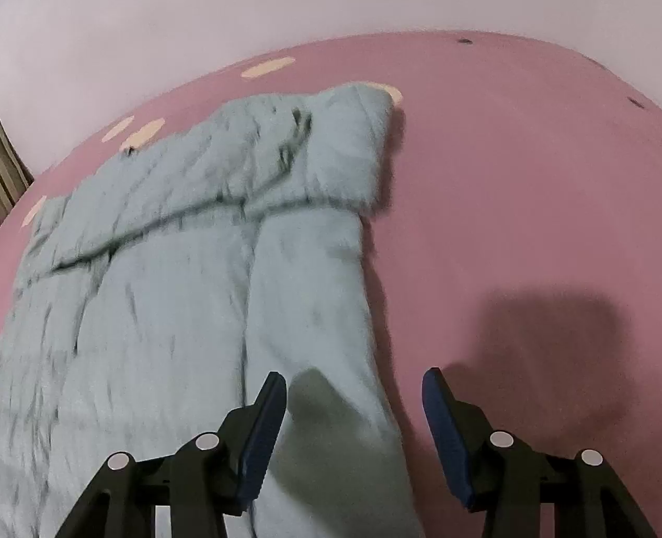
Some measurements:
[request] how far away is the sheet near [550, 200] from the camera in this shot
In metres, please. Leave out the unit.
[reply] 0.187
